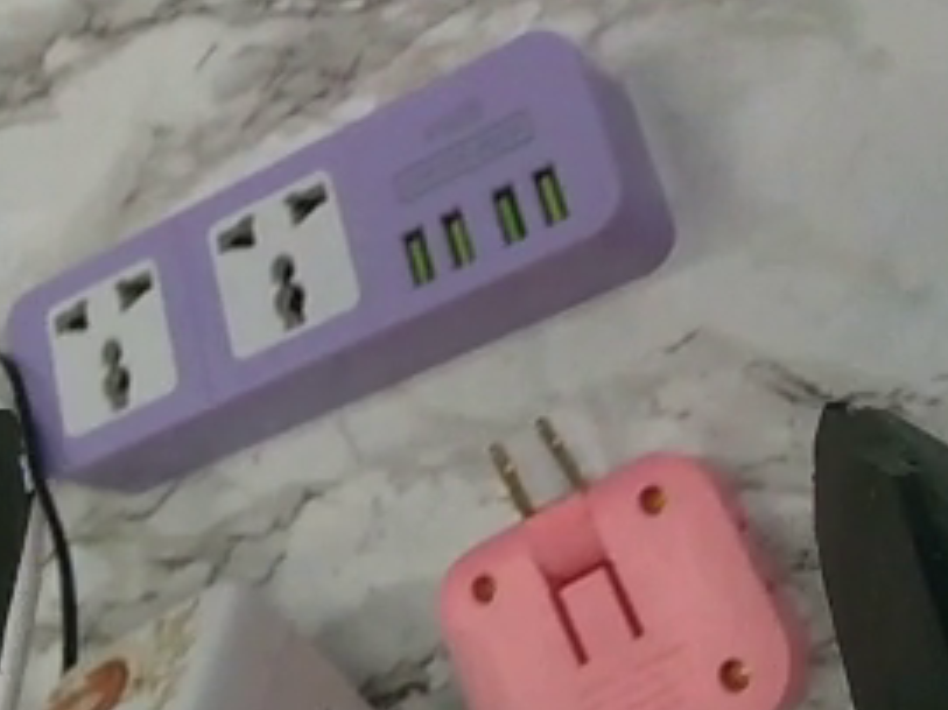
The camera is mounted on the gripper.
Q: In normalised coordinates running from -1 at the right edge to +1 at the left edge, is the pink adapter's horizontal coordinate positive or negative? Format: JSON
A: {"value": "negative"}
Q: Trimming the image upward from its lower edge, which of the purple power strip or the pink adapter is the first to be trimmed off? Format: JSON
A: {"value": "the pink adapter"}
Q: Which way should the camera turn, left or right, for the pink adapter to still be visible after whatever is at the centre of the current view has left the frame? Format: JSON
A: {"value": "right"}
